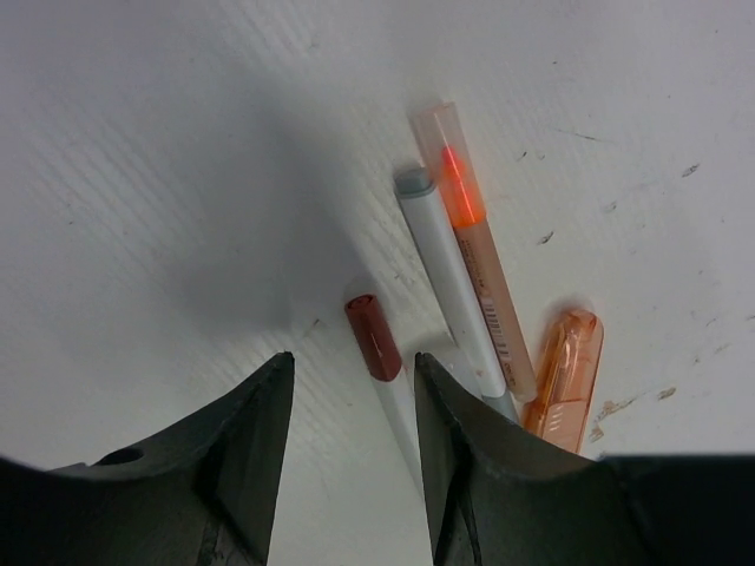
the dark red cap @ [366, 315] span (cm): 3
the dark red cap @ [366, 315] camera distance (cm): 16
